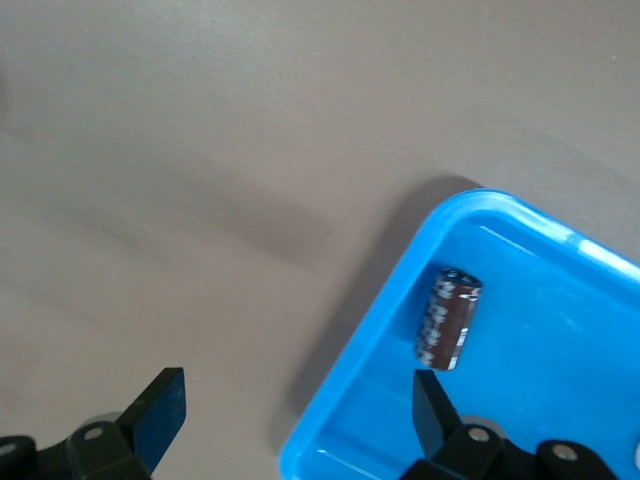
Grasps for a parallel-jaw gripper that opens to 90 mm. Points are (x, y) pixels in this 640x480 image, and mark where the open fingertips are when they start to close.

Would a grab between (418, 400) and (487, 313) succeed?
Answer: No

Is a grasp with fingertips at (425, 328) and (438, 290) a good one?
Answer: No

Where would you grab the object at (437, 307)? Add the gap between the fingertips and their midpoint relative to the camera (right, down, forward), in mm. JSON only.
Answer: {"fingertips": [[411, 358], [480, 263]], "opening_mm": 82, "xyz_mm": [82, 47, 262]}

